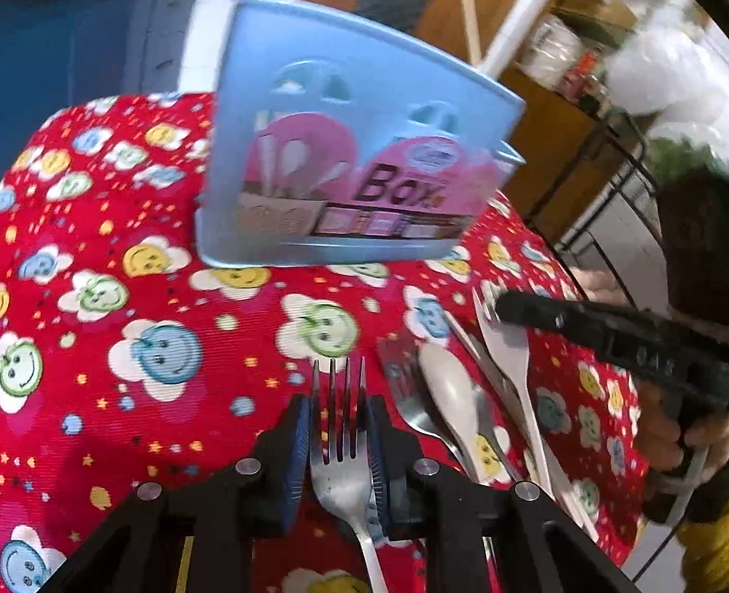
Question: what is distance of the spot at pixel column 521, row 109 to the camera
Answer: 148 mm

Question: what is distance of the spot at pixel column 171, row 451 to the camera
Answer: 99 mm

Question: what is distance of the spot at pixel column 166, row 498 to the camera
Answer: 58 mm

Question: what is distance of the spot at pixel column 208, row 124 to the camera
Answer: 261 mm

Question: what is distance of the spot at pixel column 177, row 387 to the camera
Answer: 113 mm

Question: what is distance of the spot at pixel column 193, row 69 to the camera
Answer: 981 mm

